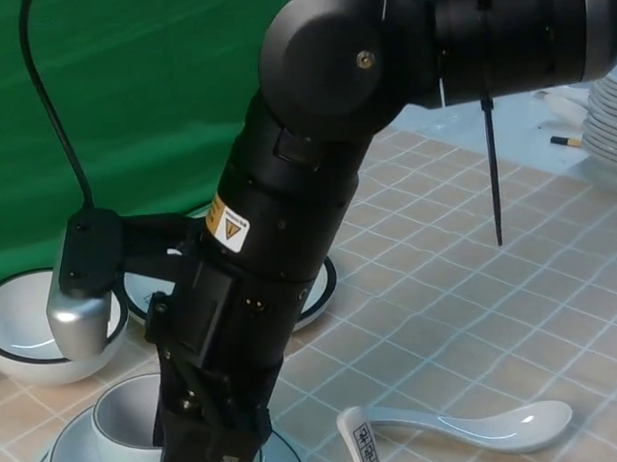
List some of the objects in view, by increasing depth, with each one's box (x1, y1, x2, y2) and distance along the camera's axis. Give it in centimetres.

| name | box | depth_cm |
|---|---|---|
| white spoon | [362, 400, 572, 453] | 56.0 |
| white bowl with black rim | [116, 257, 338, 331] | 70.1 |

